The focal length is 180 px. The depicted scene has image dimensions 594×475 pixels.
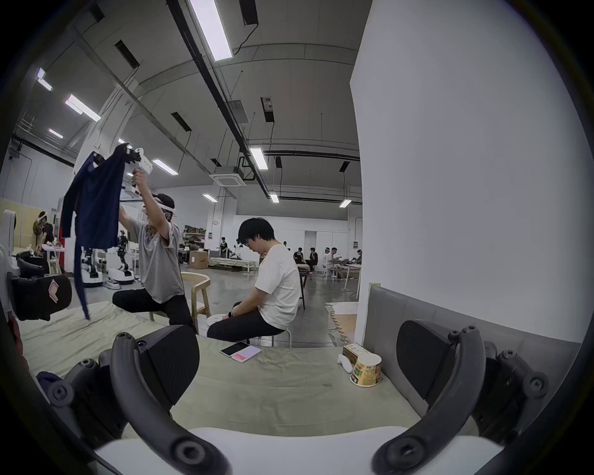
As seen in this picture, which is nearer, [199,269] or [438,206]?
[438,206]

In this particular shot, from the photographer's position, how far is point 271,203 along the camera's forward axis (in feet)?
29.38

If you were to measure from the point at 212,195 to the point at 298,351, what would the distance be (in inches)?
352.10

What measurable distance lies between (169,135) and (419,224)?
244.44 inches

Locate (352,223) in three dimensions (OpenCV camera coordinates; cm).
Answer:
(287.4, -77.5, 882.5)

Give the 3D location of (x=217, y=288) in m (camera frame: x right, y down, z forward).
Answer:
(-2.073, 1.303, 4.151)

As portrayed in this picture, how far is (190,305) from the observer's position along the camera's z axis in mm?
1218

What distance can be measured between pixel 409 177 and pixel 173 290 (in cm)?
170.6

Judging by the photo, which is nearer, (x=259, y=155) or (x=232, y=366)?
(x=232, y=366)

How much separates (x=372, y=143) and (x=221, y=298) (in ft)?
12.10

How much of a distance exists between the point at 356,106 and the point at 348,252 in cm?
774.7

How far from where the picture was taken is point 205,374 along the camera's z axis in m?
0.51

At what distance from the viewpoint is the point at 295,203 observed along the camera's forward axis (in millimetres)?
9006

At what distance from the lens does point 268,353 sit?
0.78 meters

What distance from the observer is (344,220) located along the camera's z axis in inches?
352.63

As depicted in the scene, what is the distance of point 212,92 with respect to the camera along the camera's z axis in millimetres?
2154

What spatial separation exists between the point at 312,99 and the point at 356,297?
18.353 ft

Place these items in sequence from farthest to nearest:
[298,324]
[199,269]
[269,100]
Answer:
[199,269], [269,100], [298,324]

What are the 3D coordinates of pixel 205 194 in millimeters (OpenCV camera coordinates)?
(-4570, -2192, 7917)

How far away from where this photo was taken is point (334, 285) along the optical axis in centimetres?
579.4

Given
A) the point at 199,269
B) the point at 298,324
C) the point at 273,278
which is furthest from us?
the point at 199,269

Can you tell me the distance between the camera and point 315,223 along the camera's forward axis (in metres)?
8.88

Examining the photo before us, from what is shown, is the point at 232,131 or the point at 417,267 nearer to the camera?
the point at 417,267
